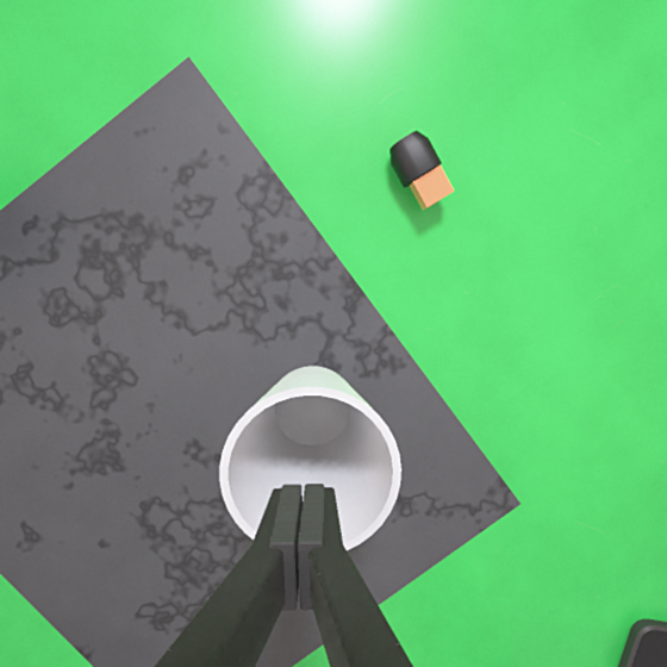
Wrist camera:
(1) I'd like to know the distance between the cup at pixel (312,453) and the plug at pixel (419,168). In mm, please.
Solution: 152 millimeters
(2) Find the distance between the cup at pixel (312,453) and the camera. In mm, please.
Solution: 224 millimeters
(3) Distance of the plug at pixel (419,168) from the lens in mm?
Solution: 203 millimeters
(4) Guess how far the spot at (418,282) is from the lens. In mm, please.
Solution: 229 millimeters
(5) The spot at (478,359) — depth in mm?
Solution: 236 millimeters
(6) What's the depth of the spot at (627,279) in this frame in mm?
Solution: 234 millimeters
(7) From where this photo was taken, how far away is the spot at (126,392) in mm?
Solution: 228 millimeters
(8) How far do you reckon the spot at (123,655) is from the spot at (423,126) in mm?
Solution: 340 millimeters
